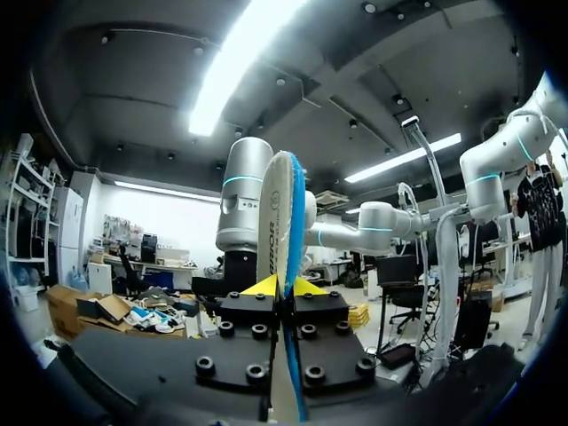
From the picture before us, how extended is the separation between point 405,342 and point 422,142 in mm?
1964

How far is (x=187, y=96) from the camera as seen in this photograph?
2285 millimetres

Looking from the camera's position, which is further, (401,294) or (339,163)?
(339,163)

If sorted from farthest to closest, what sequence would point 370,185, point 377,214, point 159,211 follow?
point 370,185, point 159,211, point 377,214

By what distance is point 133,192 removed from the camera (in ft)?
11.751

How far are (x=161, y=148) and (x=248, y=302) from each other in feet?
15.212

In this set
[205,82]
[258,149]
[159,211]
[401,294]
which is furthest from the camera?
[159,211]

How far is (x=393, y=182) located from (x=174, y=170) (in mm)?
5863

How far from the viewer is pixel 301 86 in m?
2.232

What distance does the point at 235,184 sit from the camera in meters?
0.313

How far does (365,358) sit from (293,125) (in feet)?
9.745

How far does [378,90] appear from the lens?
7.343ft

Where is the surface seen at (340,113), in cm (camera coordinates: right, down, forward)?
(95.8, -167.2, 290.0)

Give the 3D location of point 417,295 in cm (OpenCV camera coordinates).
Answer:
(149.3, 98.6, 156.8)

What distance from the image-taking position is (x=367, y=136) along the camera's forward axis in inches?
136.00

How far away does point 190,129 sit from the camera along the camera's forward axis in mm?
1923

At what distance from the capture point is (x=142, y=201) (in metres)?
3.685

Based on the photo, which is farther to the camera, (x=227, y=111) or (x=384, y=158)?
(x=384, y=158)

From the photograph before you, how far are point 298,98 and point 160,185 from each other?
3.666 m

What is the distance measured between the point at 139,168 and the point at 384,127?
538.1 centimetres

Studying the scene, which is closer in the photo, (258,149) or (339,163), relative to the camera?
(258,149)

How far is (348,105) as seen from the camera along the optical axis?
2495 mm

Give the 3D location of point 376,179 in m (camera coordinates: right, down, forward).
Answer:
(2.502, -0.786, 4.700)
